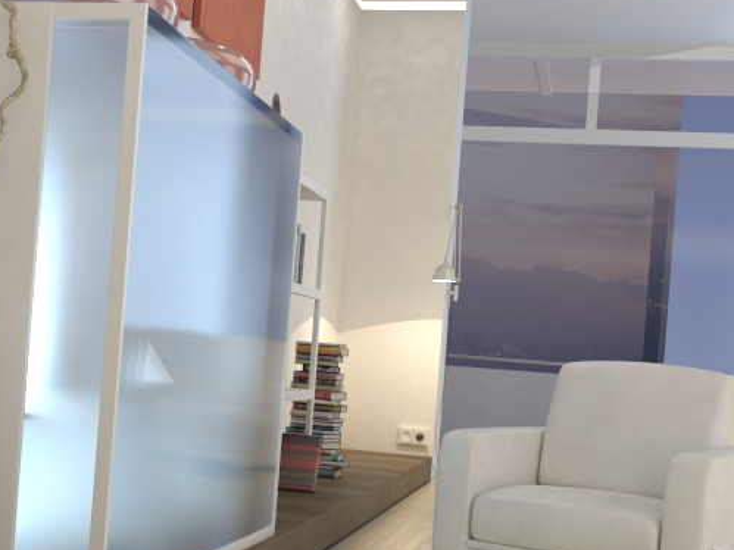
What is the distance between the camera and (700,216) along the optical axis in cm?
1117

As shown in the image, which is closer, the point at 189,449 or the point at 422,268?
the point at 189,449

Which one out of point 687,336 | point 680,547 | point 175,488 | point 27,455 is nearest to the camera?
point 27,455

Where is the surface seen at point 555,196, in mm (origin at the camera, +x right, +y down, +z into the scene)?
(2436, -1017, 17379)

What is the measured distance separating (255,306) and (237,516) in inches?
25.7

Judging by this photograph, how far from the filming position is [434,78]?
353 inches

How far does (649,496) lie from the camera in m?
4.71

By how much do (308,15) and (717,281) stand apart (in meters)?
5.07

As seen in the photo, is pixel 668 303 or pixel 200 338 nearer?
pixel 200 338

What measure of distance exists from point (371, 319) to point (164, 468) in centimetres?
572

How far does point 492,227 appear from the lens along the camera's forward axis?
16869 millimetres

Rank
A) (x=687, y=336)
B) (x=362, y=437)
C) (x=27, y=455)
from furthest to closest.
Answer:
(x=687, y=336) → (x=362, y=437) → (x=27, y=455)

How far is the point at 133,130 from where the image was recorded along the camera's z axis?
9.52 feet

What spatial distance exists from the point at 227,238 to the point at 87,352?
2.86ft

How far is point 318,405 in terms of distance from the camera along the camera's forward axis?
266 inches

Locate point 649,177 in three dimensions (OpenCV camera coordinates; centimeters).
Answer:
(380, -131, 1819)

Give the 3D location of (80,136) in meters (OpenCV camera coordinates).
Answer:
(-0.65, -0.32, 2.93)

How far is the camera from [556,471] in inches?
192

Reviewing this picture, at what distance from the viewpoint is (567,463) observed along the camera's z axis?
16.0ft

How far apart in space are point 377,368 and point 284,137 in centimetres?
475

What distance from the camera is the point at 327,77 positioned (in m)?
8.12

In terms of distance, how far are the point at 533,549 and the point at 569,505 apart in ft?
0.64
